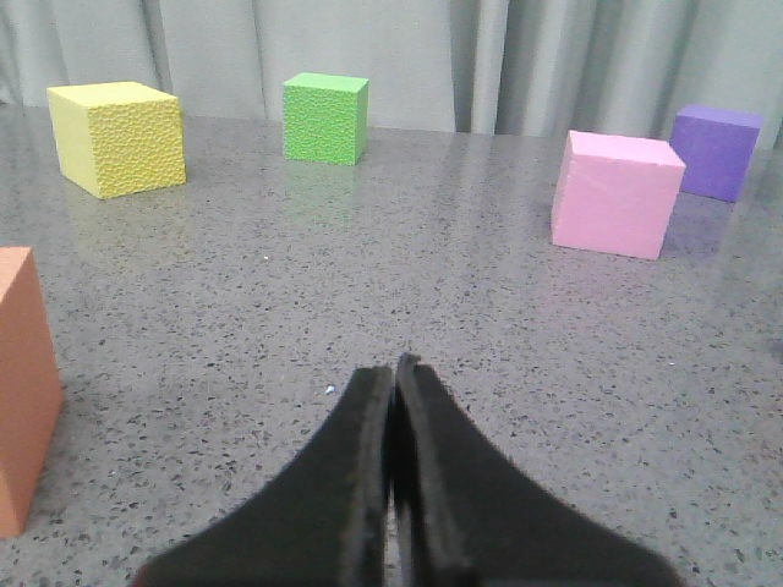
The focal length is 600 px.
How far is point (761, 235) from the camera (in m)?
0.42
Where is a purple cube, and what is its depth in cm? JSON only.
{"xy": [713, 140], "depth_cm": 47.0}
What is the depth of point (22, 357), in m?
0.18
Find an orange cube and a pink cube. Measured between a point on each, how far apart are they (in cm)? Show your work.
Orange cube: at (31, 391), depth ≈ 18.2 cm
Pink cube: at (618, 184), depth ≈ 35.1 cm
Offset across the image ≈ 25.5 cm
Depth offset = 35.1 - 18.2 = 16.9 cm
Straight-line distance = √(offset across the image² + depth offset²) = √(25.5² + 16.9²) = 30.6 cm
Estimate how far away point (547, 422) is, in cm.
22.5
